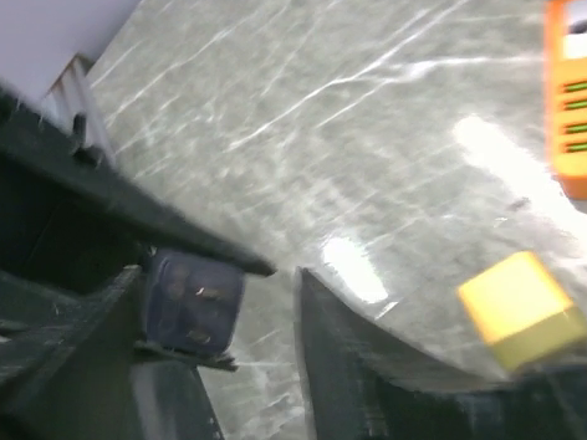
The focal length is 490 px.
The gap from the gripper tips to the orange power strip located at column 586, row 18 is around 229 millimeters.
